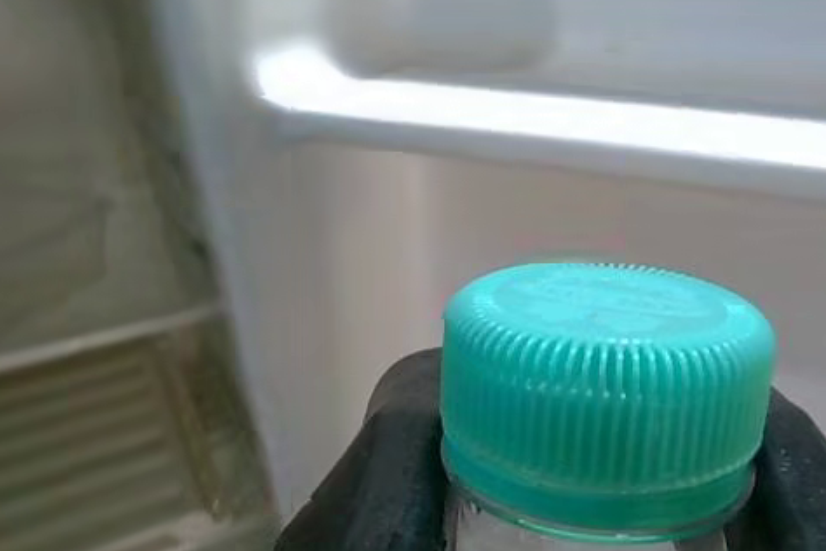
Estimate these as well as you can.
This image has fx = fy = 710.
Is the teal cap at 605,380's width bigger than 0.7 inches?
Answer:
yes
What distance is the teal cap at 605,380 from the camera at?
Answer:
It's 5.7 centimetres away.
